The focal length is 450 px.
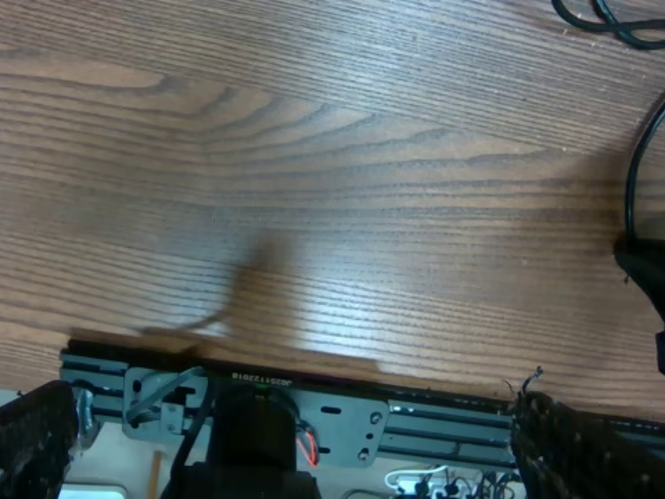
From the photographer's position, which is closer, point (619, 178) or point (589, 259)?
point (619, 178)

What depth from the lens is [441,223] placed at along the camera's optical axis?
0.33 m

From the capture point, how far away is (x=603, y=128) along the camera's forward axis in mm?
309

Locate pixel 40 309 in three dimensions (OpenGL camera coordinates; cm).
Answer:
(-22.1, -4.6, -32.5)

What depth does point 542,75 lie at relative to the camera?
0.962 ft

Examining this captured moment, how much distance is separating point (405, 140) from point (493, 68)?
6.9 cm

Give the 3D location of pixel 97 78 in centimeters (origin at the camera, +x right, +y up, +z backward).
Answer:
(-14.7, 10.7, -27.0)

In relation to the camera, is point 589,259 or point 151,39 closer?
point 151,39

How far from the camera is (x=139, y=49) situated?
26.6cm

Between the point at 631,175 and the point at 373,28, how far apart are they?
20.3 centimetres

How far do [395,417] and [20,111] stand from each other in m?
0.35

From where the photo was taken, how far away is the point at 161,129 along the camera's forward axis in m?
0.28

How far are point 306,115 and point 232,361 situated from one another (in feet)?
0.65

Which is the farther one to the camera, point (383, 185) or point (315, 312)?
point (315, 312)

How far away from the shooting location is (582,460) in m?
0.08

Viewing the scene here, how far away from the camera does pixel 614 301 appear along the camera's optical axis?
1.186 feet

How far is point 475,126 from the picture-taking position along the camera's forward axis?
302 millimetres

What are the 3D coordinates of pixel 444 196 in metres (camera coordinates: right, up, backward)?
(0.077, 0.037, -0.318)

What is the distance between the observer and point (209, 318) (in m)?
0.34

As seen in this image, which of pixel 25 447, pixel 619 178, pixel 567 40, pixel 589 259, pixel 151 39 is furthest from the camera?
pixel 589 259

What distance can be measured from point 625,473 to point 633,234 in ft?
1.06

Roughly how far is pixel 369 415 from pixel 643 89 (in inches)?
11.53

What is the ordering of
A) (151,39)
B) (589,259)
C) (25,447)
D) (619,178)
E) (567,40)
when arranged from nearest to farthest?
(25,447) → (151,39) → (567,40) → (619,178) → (589,259)
